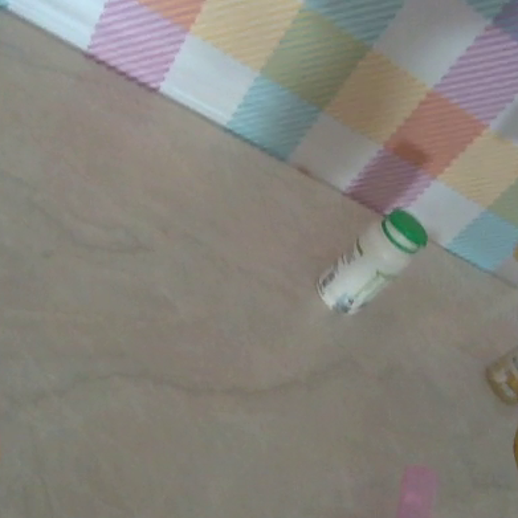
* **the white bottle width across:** 4 centimetres.
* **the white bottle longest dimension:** 11 centimetres.
